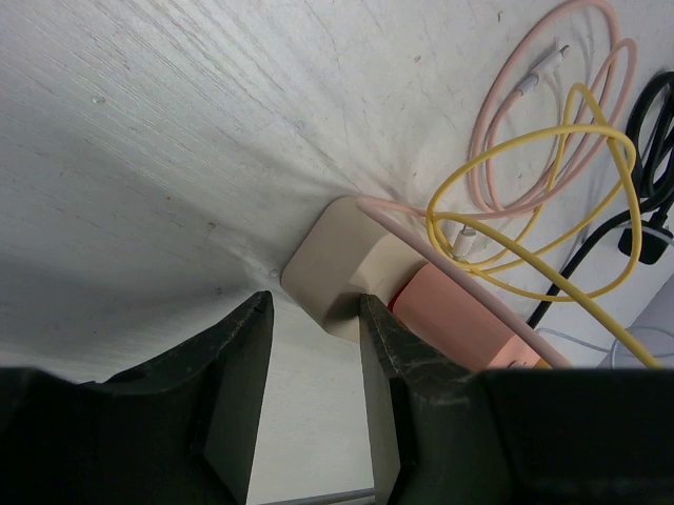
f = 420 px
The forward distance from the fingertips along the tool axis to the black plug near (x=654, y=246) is 6.9 inches.
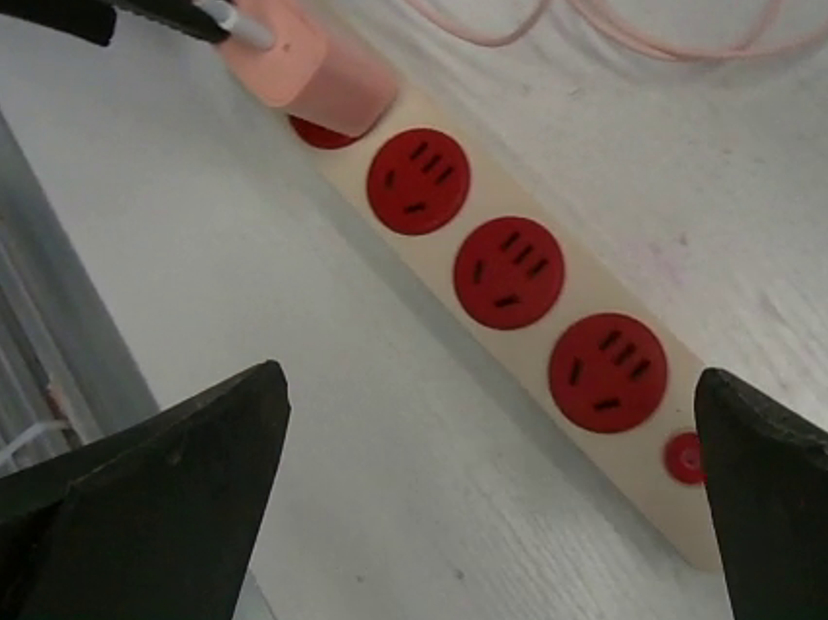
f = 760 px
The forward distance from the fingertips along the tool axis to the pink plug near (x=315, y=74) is 4.2 inches.
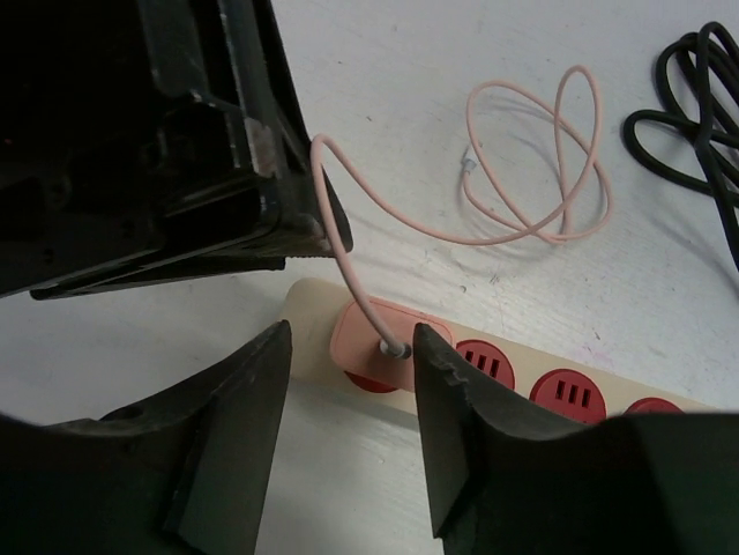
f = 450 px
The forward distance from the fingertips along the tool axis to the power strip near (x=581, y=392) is 0.5 inches.
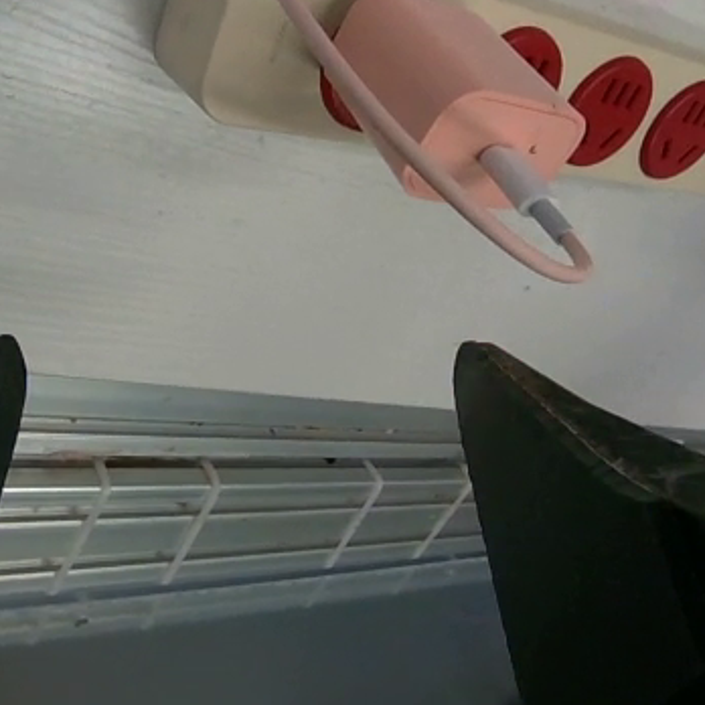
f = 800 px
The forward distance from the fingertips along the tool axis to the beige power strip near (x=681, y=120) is 4.9 inches.
